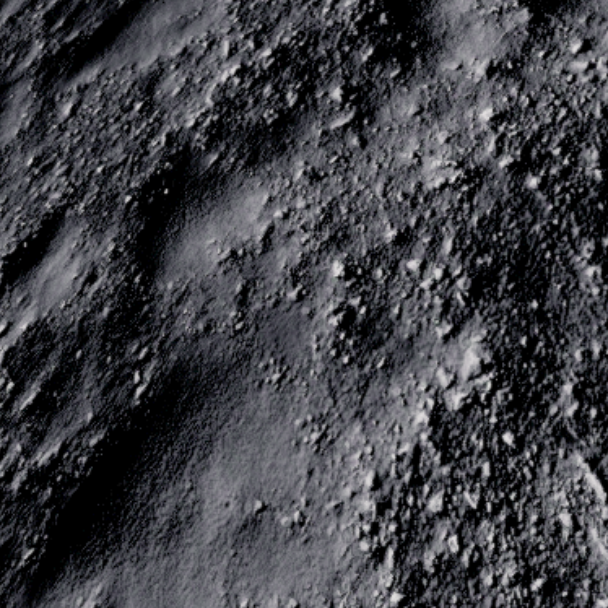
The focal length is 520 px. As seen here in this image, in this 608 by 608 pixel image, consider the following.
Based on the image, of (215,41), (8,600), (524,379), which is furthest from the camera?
(215,41)

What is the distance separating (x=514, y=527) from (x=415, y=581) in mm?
436

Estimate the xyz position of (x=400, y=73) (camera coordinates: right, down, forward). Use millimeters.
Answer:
(635, -1508, 3170)

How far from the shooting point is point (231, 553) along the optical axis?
2.55 m

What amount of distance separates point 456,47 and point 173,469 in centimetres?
293

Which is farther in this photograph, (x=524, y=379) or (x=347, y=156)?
(x=347, y=156)

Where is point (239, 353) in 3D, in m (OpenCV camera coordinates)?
(-0.33, 0.24, 2.92)

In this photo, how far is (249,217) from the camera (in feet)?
10.7

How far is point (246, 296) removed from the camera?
120 inches

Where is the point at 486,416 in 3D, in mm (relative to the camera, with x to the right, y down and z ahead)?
(784, 464, 2252)

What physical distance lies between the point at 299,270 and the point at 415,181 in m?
0.82

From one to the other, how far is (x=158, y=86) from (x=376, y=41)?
1918 millimetres

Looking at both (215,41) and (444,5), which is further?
(215,41)

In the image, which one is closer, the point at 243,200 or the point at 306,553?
the point at 306,553

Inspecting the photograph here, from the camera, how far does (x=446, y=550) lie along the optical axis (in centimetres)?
216

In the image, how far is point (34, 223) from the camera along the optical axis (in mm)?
4162

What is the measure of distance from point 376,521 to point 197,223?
6.76 ft

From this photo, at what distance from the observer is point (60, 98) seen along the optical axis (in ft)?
15.7

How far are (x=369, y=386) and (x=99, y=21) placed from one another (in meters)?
4.77

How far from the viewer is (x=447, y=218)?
8.71ft

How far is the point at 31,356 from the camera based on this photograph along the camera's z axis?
3.59 m

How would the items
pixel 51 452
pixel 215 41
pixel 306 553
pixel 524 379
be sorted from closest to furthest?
pixel 524 379, pixel 306 553, pixel 51 452, pixel 215 41

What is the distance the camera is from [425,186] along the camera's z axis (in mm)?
2787
